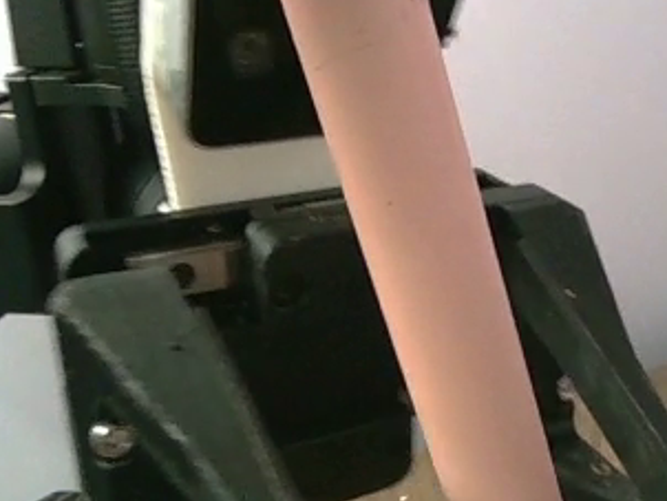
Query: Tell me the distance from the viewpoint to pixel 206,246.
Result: approximately 6.8 in
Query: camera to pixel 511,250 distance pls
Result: approximately 6.7 in
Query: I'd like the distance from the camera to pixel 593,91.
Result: approximately 27.1 in
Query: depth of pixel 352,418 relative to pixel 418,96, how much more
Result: approximately 3.3 in
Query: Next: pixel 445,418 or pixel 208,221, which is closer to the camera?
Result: pixel 445,418
